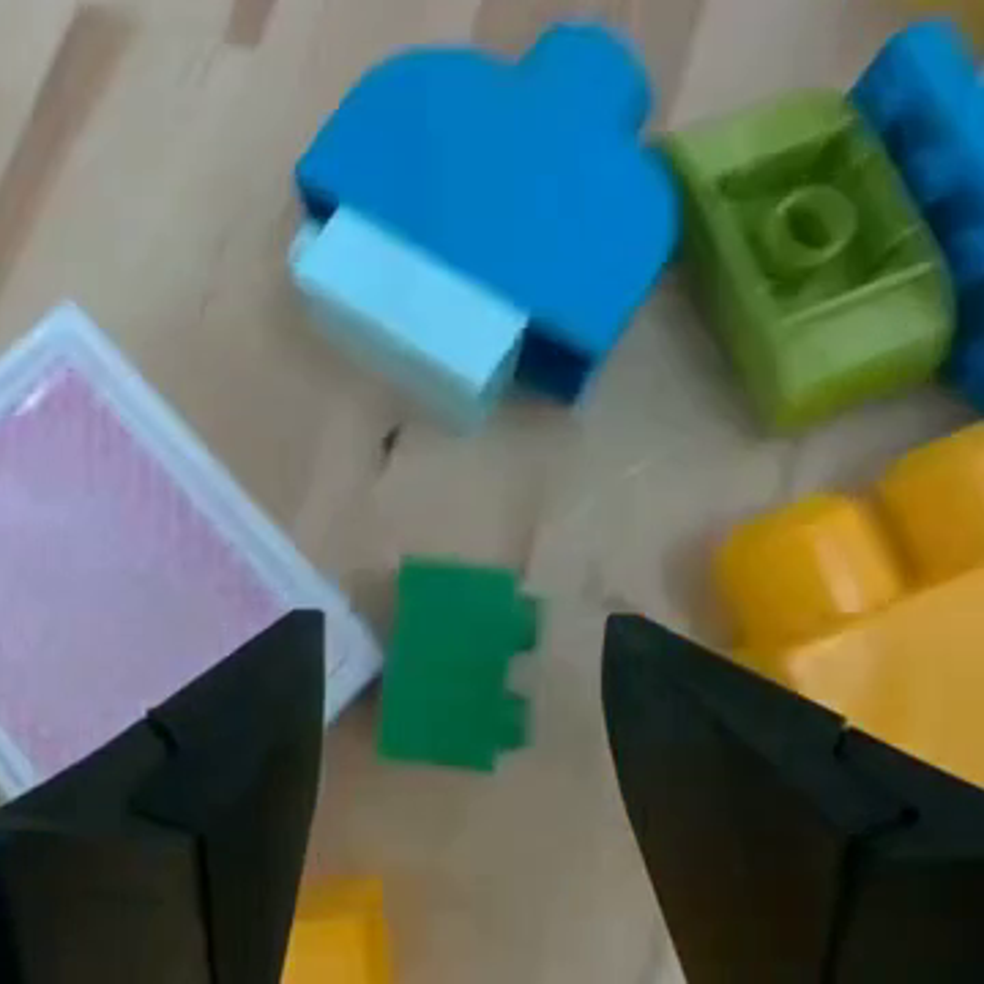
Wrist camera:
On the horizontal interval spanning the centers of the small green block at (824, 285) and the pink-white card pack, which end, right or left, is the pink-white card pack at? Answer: Left
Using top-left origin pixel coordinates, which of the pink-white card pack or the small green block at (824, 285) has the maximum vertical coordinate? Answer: The pink-white card pack
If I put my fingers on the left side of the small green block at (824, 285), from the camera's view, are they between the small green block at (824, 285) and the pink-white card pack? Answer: Yes
